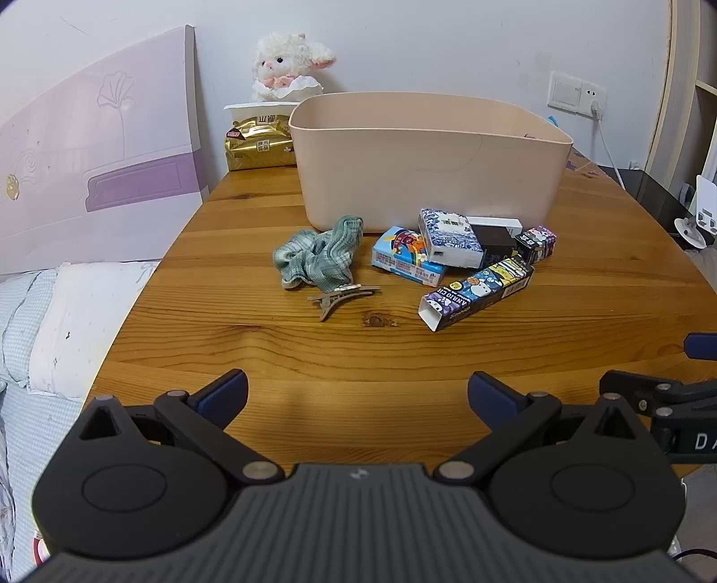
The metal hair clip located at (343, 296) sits 26.9 cm from the camera.
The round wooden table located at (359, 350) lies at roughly 24.3 cm from the camera.
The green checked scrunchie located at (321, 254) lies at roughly 26.7 cm from the camera.
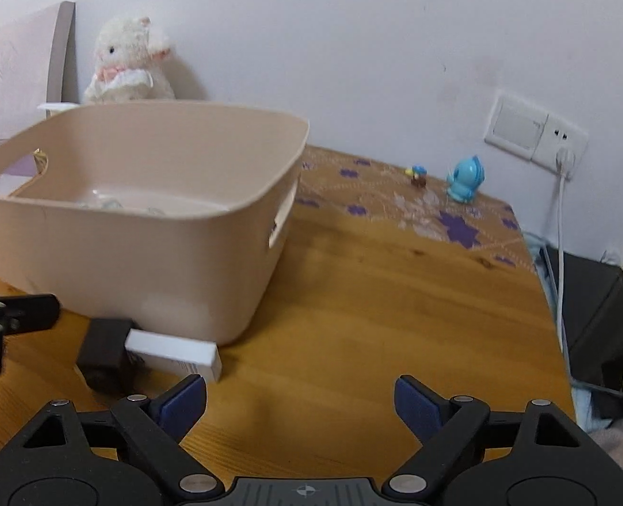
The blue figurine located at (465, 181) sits 47.2 cm from the camera.
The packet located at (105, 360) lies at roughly 18.5 cm from the camera.
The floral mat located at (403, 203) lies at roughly 45.6 cm from the camera.
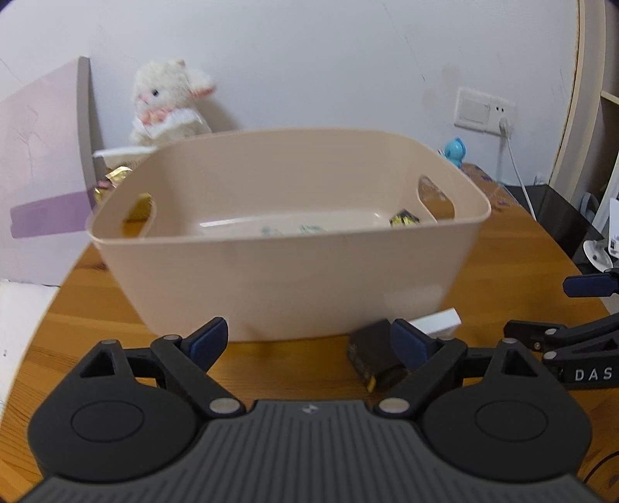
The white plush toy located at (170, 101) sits 38.3 cm from the camera.
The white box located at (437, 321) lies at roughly 21.2 cm from the camera.
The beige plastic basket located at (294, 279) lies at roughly 17.0 cm from the camera.
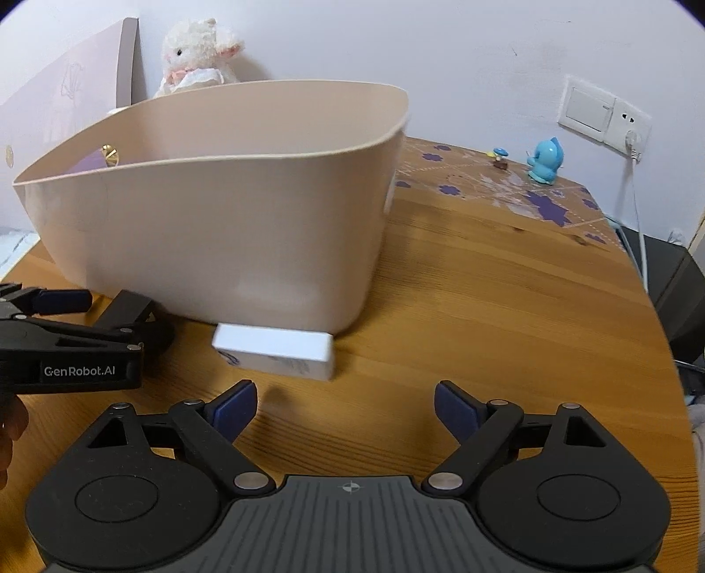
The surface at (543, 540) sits 3.7 cm from the camera.
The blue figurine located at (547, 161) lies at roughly 37.1 cm from the camera.
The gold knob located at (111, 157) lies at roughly 25.0 cm from the camera.
